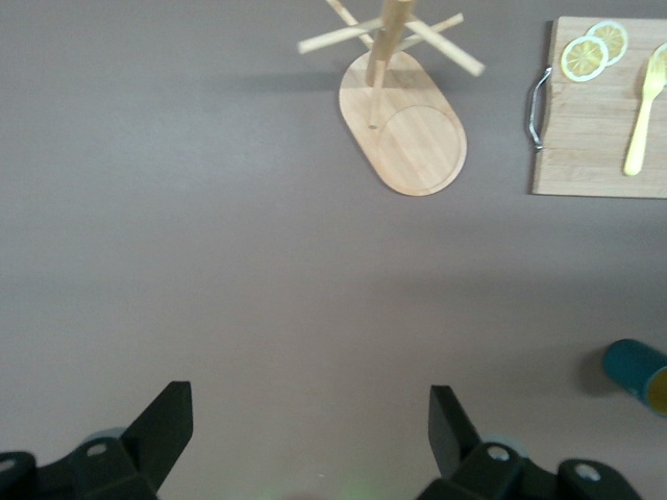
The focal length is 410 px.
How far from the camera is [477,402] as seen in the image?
0.66 meters

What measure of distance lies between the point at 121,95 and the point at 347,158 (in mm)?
338

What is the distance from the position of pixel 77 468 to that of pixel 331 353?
56.5cm

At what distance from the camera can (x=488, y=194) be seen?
603 millimetres

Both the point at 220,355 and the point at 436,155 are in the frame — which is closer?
the point at 436,155

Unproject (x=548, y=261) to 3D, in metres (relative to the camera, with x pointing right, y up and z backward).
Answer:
(0.328, -0.012, -0.621)

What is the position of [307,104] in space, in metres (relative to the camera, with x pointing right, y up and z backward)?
(-0.041, 0.215, -0.579)

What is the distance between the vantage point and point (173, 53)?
0.57m

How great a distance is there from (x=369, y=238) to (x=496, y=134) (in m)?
0.24

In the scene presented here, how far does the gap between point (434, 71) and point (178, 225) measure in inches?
17.20

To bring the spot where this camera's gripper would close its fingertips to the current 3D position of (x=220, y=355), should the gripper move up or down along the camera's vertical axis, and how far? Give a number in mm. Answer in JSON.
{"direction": "down", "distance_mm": 101}

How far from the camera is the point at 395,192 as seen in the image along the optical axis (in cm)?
60.2

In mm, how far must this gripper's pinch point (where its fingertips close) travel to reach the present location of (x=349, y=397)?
529

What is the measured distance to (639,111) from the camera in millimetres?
563

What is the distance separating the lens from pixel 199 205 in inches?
23.84

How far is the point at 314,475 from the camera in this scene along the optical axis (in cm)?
69.0

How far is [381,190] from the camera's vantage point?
601mm

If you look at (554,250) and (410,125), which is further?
(554,250)

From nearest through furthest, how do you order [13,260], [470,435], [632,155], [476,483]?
[476,483]
[470,435]
[632,155]
[13,260]

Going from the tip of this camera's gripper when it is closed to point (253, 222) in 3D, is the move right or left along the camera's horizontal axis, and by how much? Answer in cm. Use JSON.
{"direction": "left", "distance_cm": 11.5}

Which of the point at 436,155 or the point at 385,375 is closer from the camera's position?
the point at 436,155

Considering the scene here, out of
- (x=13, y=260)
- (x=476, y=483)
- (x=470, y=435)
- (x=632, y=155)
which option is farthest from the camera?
(x=13, y=260)

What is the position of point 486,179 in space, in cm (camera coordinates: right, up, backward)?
(22.2, 11.1, -59.9)

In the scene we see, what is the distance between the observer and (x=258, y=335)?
25.34 inches

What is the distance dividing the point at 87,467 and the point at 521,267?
63.1 cm

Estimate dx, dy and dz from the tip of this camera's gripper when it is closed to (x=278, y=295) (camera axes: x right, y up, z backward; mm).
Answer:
(-80, -2, -467)

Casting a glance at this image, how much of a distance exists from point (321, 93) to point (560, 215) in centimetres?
40.0
